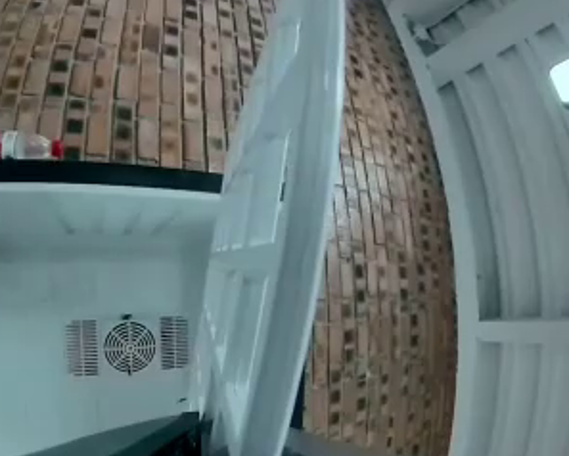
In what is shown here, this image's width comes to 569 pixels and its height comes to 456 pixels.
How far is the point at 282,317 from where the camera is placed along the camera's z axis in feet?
0.200

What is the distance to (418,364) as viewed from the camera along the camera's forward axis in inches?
41.92

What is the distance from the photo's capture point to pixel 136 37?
2.312 ft

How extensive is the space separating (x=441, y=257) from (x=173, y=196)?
1.319m

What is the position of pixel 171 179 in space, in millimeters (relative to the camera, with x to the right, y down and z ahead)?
(-102, -48, 255)

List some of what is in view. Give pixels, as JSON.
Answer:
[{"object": "shelf", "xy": [280, 182]}]

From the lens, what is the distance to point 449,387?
1191 mm

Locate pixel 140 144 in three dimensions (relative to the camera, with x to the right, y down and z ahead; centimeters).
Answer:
(-33.4, -21.4, 64.0)

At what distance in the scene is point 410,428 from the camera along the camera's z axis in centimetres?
99.1

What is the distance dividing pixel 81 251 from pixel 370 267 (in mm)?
871

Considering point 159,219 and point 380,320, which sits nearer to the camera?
point 159,219

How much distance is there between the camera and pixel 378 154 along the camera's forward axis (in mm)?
1158

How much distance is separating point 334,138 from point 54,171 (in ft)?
0.787

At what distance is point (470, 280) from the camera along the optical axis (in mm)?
1441

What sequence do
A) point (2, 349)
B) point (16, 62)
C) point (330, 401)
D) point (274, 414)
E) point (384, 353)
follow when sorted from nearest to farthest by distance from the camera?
point (274, 414)
point (2, 349)
point (16, 62)
point (330, 401)
point (384, 353)

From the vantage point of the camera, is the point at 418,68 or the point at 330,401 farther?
the point at 418,68

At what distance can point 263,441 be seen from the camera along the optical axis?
0.057 m

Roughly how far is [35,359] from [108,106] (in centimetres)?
60.6
